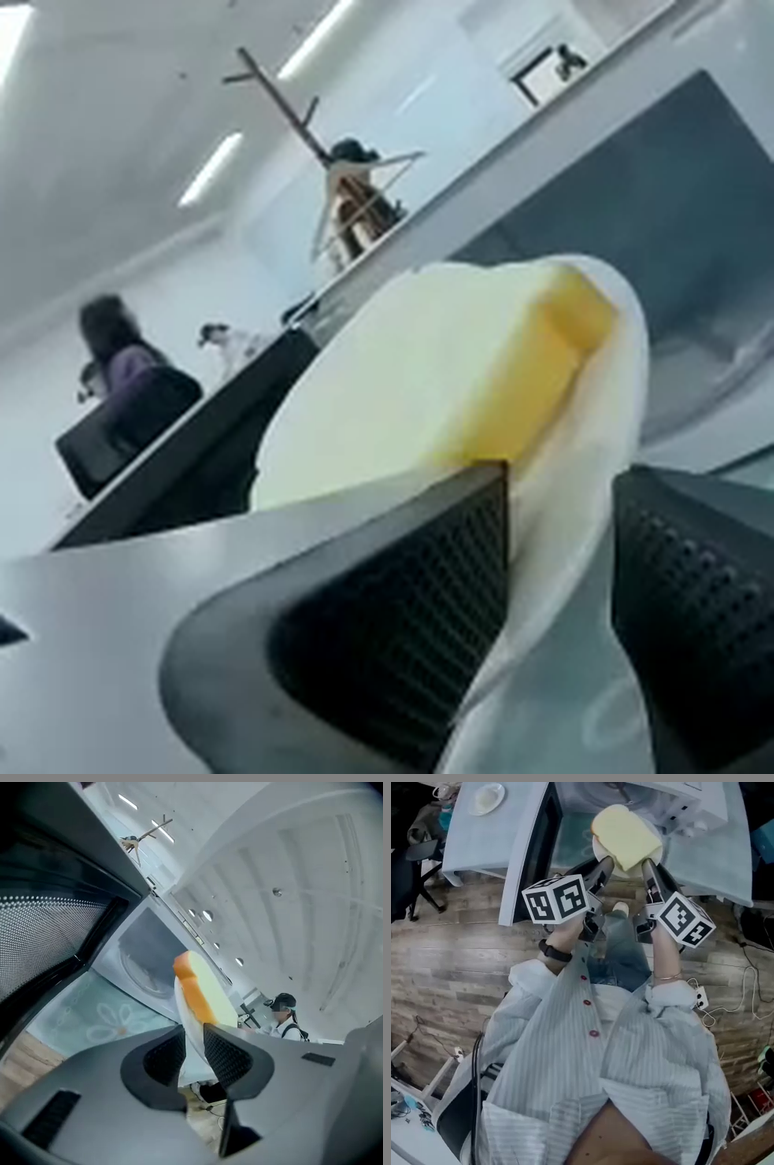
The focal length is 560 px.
* **point (539, 449) farther than point (309, 560) by:** 0.042 m
* **the plate at (609, 383) distance to camera:** 0.120 m
* **deeper of the bread at (408, 368) and point (383, 123):** Point (383, 123)
* **camera depth of point (575, 238):** 0.312 m
* **point (249, 268) depth estimate:** 6.226 m
* **Euclidean distance the bread at (408, 368) to the plate at (609, 383):** 0.053 m
* **point (427, 249) range from camera:** 0.312 m
* **point (294, 427) depth value:** 0.181 m
